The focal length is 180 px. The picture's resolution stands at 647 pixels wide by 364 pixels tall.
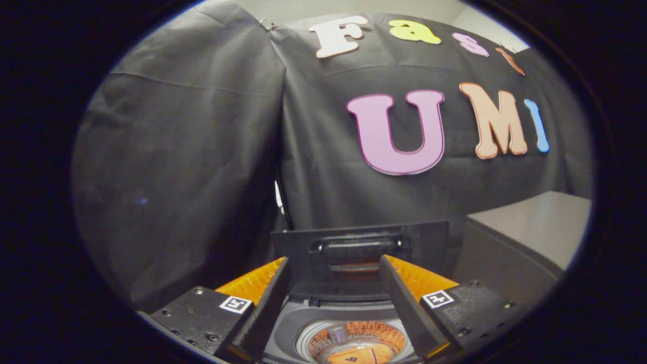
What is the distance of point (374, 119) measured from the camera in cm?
51.6

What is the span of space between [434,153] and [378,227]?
356 mm

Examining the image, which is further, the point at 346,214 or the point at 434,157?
the point at 346,214

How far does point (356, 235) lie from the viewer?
11.63 inches

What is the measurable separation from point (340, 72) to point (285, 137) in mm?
329

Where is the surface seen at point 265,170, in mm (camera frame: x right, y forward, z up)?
(-158, 471, 37)

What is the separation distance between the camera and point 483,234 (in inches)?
7.72

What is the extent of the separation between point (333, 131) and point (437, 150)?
0.34 metres

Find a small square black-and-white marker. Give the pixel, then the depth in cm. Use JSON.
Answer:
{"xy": [235, 304], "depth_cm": 5.9}

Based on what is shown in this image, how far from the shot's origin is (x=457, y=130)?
0.42m

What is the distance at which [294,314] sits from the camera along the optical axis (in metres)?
0.30

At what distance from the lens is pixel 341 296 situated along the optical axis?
32.5 centimetres

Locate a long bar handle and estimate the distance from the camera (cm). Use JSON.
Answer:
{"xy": [358, 244], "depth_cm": 28.7}

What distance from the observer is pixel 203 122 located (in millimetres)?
300

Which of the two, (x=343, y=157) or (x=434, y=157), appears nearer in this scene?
(x=434, y=157)

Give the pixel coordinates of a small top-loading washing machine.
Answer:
(289,333)

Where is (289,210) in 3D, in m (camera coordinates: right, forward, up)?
(-0.107, 0.539, -0.101)

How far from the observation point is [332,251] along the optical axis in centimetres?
30.3

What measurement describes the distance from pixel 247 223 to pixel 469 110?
0.76m

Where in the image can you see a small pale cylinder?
[338,333]

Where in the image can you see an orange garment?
[358, 356]

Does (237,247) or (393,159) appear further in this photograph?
(393,159)

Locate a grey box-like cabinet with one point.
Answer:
(528, 229)
